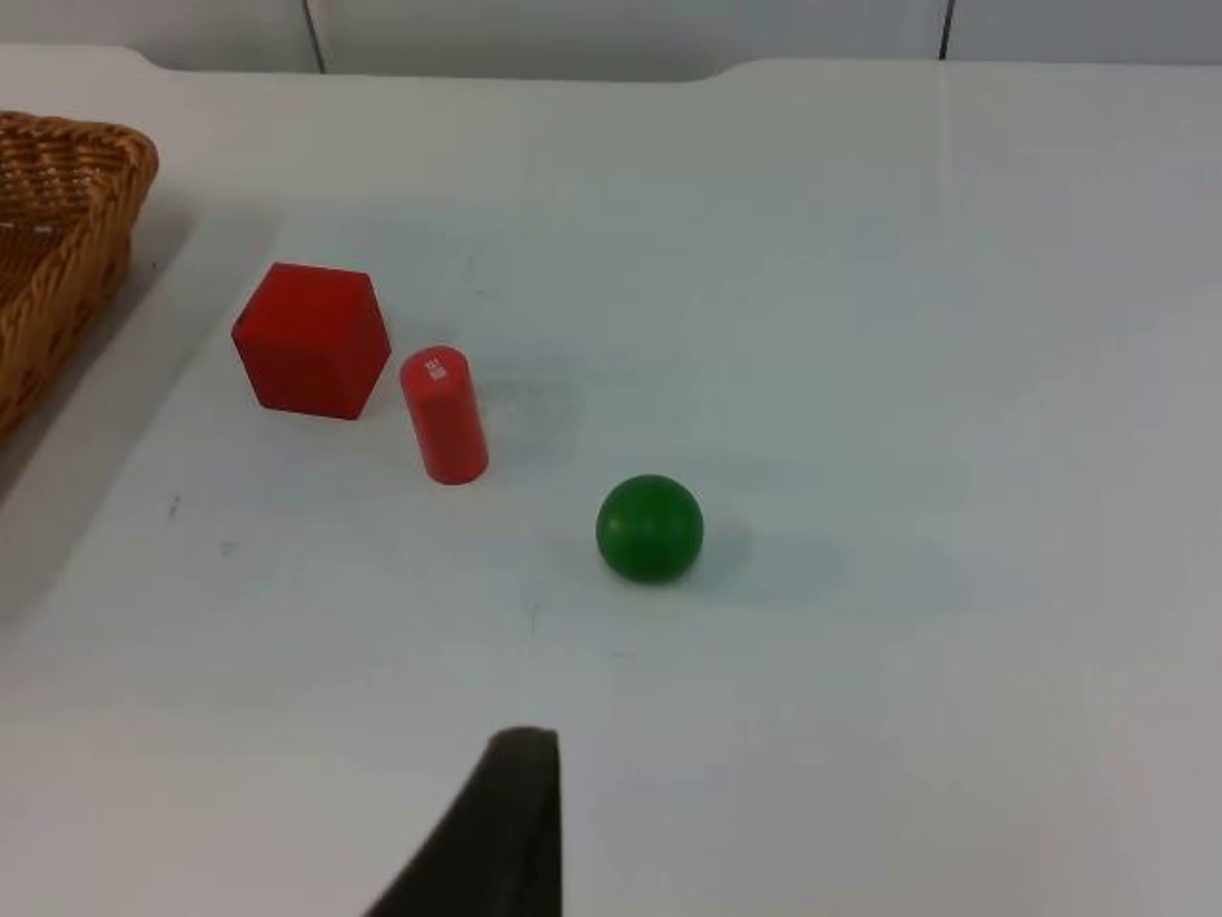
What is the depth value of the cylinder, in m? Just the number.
0.481
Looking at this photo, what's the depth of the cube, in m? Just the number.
0.508
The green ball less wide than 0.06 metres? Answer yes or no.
Yes
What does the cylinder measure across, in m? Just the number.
0.028
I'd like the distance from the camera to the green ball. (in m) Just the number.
0.453
